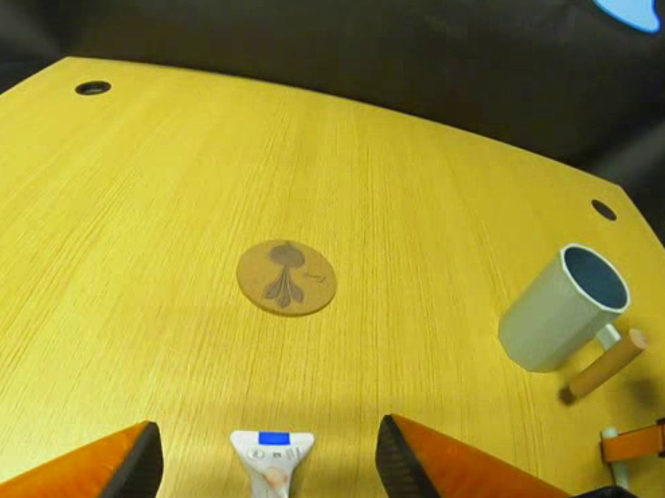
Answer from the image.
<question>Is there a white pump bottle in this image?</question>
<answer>No.</answer>
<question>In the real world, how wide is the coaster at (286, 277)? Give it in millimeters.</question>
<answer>Roughly 88 millimeters.</answer>
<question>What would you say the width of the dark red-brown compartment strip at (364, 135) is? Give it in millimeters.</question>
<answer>The camera can't see the dark red-brown compartment strip from here.</answer>
